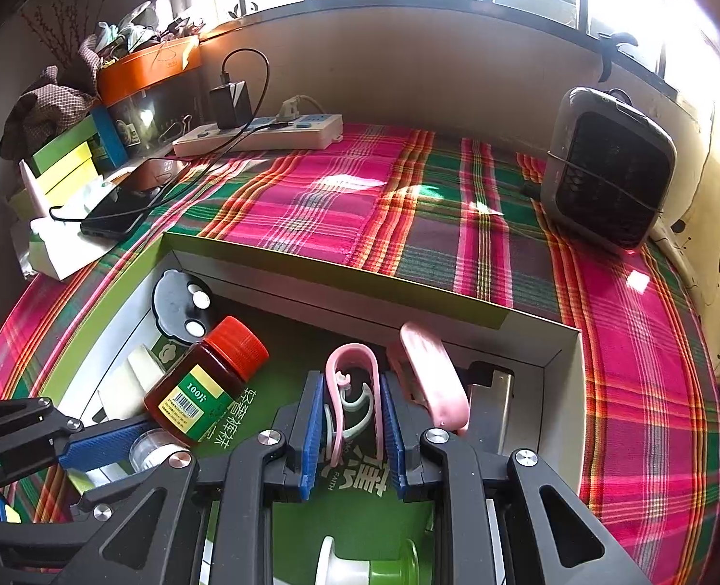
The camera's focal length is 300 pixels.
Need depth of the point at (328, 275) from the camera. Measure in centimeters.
13.7 cm
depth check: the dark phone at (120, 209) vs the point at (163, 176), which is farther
the point at (163, 176)
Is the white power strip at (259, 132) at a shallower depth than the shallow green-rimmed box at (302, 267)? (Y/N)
N
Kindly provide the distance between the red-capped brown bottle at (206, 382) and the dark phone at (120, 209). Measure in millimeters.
265 mm
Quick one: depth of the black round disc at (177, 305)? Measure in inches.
5.2 in
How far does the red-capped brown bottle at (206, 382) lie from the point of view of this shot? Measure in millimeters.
101 mm
